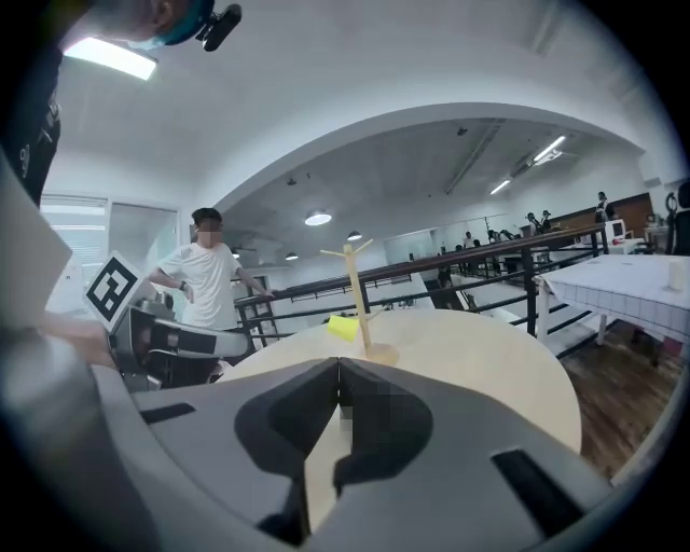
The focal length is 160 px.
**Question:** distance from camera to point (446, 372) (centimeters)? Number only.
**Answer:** 29.8

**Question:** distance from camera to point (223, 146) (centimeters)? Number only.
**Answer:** 141.4

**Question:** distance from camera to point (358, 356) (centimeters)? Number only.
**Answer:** 46.0

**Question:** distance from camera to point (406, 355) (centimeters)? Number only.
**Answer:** 41.8

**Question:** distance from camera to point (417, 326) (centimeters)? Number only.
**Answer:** 58.7

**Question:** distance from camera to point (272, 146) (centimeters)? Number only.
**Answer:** 120.3

